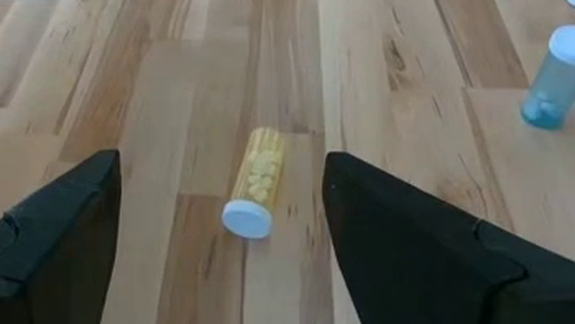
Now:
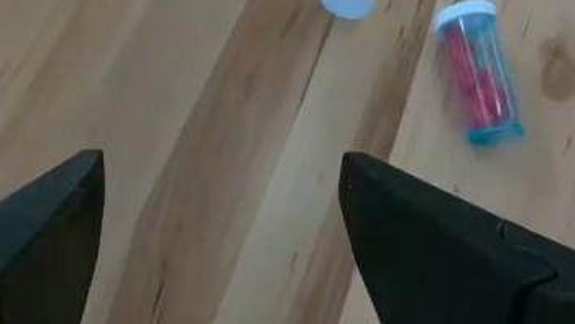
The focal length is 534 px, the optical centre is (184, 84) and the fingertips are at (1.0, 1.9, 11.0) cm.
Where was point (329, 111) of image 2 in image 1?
out of view
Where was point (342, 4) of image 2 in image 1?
[247, 229]
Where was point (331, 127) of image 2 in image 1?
out of view
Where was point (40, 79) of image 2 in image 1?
out of view
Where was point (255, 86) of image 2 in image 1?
out of view
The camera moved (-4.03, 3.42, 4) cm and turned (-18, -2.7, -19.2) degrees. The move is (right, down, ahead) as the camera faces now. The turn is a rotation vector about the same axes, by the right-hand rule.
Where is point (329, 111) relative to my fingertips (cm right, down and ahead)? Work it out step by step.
Match in image 1: out of view, so can't triangulate
Estimated depth ~ 24.0 cm
Right of the camera = (x - centre x) * depth / focal length = (329 - 184) * 24.0 / 534 = 6.5 cm
Down from the camera = (y - centre y) * depth / focal length = (111 - 84) * 24.0 / 534 = 1.2 cm
From the fingertips = (right, down, depth) - fingertips = (6.5, 1.2, 24.0) - (1.0, 1.9, 11.0) = (5.5, -0.7, 13.0) cm
Between the fingers? no
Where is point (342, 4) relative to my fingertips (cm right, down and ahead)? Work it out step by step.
Match in image 1: (247, 229)
Lens distortion: small
Without the rotation = (247, 229) rotated by (18, 2.7, 19.2) degrees = (247, 77)
Shift in x = 247 - 342 = -95 px
Pixels from centre = 247 - 184 = 63 px
Depth = (focal length * move right - pixels from centre * move ahead) / shift = (534 * (-4.03) - 63 * 4) / (-95) = (-2152.02 - 252) / (-95) = -2404.02 / (-95) = 25.3 cm
Right of the camera = (x - centre x) * depth / focal length = (342 - 184) * 25.3 / 534 = 7.5 cm
Down from the camera = (y - centre y) * depth / focal length = (4 - 84) * 25.3 / 534 = -3.8 cm
From the fingertips = (right, down, depth) - fingertips = (7.5, -3.8, 25.3) - (1.0, 1.9, 11.0) = (6.5, -5.7, 14.3) cm
Between the fingers? no
